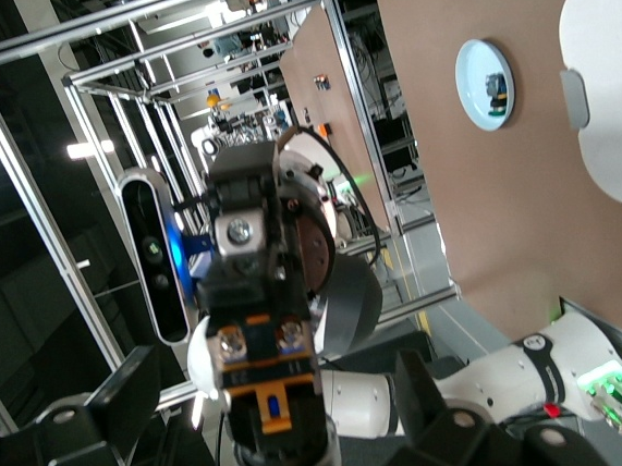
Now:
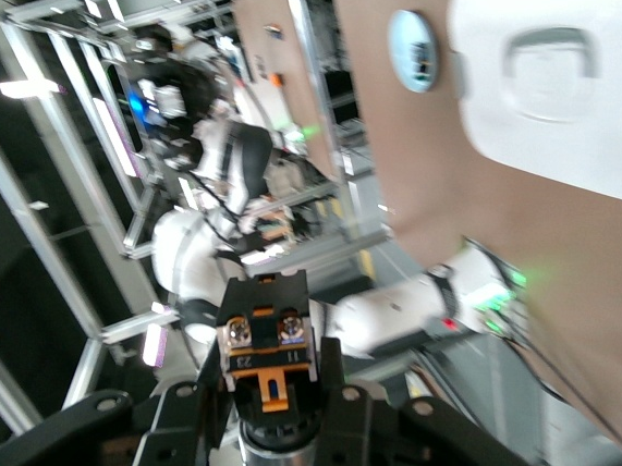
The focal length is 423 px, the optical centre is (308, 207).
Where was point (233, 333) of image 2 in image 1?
moved
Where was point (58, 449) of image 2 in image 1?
on the gripper
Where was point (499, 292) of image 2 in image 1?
[614, 369]
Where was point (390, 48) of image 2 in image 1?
[454, 85]
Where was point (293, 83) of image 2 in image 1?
[342, 132]
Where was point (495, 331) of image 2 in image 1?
[612, 420]
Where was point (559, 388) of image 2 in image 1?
out of view
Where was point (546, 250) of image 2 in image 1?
out of view
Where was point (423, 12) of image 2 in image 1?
[495, 39]
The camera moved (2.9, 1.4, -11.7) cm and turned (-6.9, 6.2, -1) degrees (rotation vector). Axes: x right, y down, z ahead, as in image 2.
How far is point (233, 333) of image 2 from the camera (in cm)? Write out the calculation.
Same point in image 1: it moved, so can't triangulate
Depth ≈ 12.9 cm
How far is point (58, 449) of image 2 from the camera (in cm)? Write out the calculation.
Same point in image 1: it moves with the camera, so can't triangulate
Depth ≈ 9.4 cm
